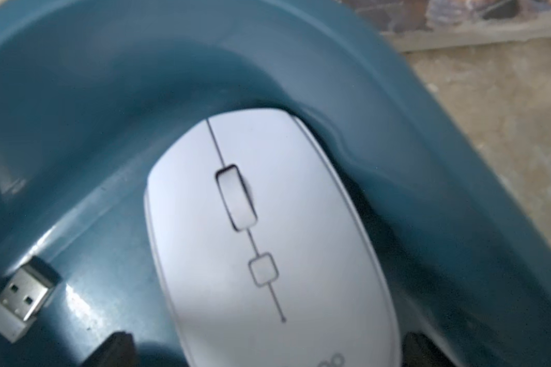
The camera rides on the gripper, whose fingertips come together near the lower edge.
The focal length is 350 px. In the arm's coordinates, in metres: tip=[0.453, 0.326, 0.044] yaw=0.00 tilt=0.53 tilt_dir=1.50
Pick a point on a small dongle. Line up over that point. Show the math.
Small dongle: pixel (23, 299)
Where the gripper would land: (269, 356)
Offset right in the image ≈ -0.081 m
Offset up in the image ≈ 0.007 m
Image right, in the arm's axes = (cos(yaw), sin(yaw)) = (cos(0.00), sin(0.00)) = (1.000, 0.000)
Image up, in the arm's axes = (-sin(yaw), cos(yaw)) = (0.000, 1.000)
Move = offset right × image right + offset up × image up = -0.081 × (1.000, 0.000) + 0.007 × (0.000, 1.000) = (-0.081, 0.007) m
Target = tip + move = (0.453, 0.326) + (-0.081, 0.007) = (0.372, 0.333) m
Distance to move = √((-0.081)² + 0.007²) = 0.081 m
Lined up before the move (within 0.02 m)? 0.081 ≥ 0.02, so no
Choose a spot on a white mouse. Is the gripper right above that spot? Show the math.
White mouse: pixel (272, 281)
Where the gripper would land: (269, 356)
Offset right in the image ≈ 0.000 m
Offset up in the image ≈ 0.021 m
Image right, in the arm's axes = (cos(yaw), sin(yaw)) = (cos(0.00), sin(0.00)) = (1.000, 0.000)
Image up, in the arm's axes = (-sin(yaw), cos(yaw)) = (0.000, 1.000)
Move = offset right × image right + offset up × image up = 0.000 × (1.000, 0.000) + 0.021 × (0.000, 1.000) = (0.000, 0.021) m
Target = tip + move = (0.453, 0.326) + (0.000, 0.021) = (0.453, 0.347) m
Distance to move = √(0.000² + 0.021²) = 0.021 m
Lined up (within 0.02 m)? 0.021 ≥ 0.02, so no
